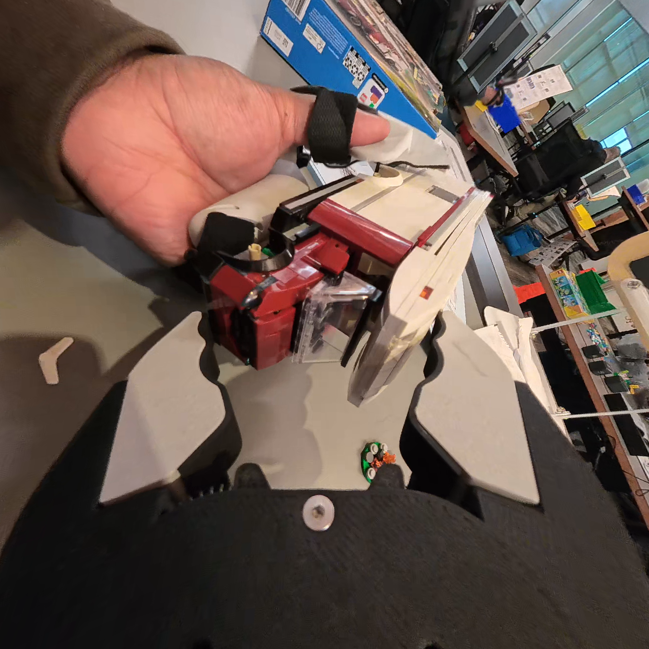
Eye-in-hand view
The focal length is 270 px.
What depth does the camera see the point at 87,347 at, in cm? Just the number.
14.7

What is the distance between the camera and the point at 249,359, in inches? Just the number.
4.8

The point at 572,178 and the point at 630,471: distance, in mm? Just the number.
3299

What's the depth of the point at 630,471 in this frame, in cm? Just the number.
110.0

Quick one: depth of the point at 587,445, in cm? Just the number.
125.7

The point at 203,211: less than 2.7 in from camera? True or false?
False

